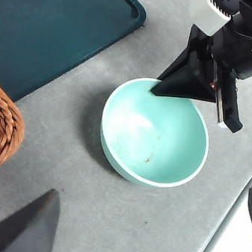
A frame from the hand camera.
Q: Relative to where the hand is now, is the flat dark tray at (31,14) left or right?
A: Left.
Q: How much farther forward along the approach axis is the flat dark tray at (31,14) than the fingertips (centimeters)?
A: 32.2 cm.
